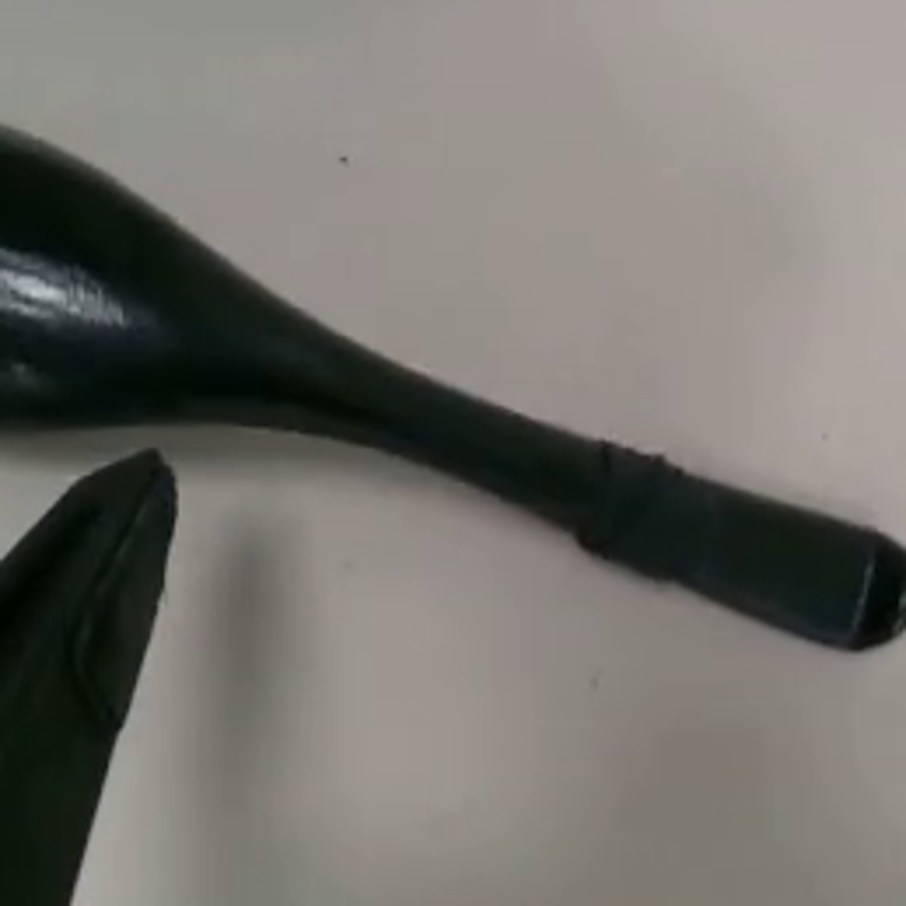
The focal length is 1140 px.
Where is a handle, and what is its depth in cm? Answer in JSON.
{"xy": [809, 571], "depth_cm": 14.7}
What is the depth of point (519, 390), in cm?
14.9
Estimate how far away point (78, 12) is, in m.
0.14
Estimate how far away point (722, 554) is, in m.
0.14
